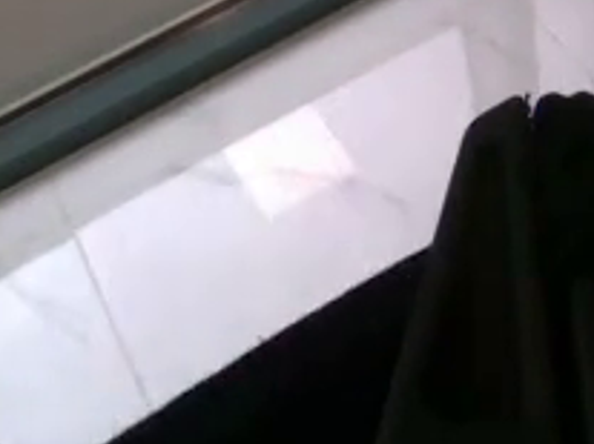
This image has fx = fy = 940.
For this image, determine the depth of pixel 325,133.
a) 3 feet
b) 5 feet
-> b
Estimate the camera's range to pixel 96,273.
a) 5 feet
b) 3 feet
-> a
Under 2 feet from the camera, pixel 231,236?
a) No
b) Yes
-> a
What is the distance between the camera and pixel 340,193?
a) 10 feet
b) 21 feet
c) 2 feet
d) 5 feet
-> d
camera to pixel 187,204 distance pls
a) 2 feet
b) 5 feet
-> b
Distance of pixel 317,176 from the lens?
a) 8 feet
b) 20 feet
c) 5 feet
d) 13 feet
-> c
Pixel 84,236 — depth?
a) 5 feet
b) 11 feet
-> a
